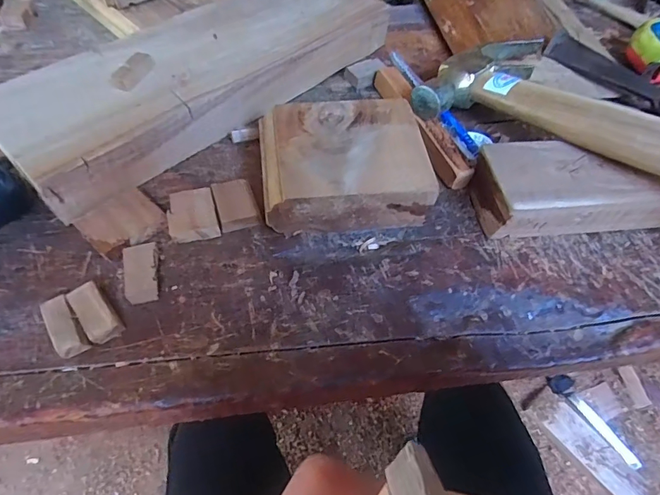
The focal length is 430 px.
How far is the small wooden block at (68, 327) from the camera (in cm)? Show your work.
Edges: (47, 300), (76, 355)
Physical size across the line of sight ≈ 3.3 cm
Apparent size = √((76 - 47)² + (355 - 300)²) = 62 px
Distance = focal length × physical size / apparent size = 430 × 3.3 / 62 = 22.9 cm
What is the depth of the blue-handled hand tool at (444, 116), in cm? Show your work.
Edges: (390, 54), (477, 152)
Physical size across the line of sight ≈ 10.5 cm
Apparent size = √((477 - 390)² + (152 - 54)²) = 131 px
Distance = focal length × physical size / apparent size = 430 × 10.5 / 131 = 34.5 cm
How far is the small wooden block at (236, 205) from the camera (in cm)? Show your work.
Edges: (230, 181), (243, 228)
Physical size across the line of sight ≈ 3.2 cm
Apparent size = √((243 - 230)² + (228 - 181)²) = 49 px
Distance = focal length × physical size / apparent size = 430 × 3.2 / 49 = 28.1 cm
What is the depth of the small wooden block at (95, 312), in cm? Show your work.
Edges: (80, 286), (110, 339)
Physical size across the line of sight ≈ 3.3 cm
Apparent size = √((110 - 80)² + (339 - 286)²) = 61 px
Distance = focal length × physical size / apparent size = 430 × 3.3 / 61 = 23.3 cm
